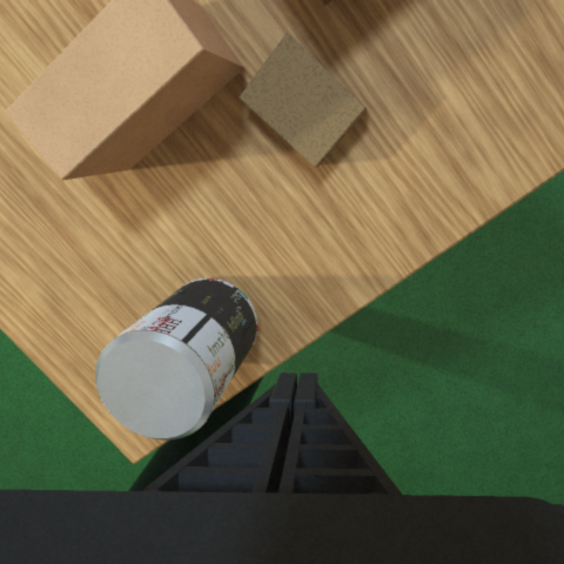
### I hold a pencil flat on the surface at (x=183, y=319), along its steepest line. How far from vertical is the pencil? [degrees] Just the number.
0

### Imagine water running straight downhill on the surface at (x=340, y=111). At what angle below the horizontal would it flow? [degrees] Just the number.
0

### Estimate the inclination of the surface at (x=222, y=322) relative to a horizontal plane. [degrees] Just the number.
90

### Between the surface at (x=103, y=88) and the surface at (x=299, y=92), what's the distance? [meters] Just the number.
0.113

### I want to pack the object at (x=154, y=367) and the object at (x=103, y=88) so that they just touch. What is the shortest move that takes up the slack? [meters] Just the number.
0.094

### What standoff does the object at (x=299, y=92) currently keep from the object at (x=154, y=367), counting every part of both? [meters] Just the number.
0.113

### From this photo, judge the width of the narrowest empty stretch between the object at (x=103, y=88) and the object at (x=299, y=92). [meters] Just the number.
0.014

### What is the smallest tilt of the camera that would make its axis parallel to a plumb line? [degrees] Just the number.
22

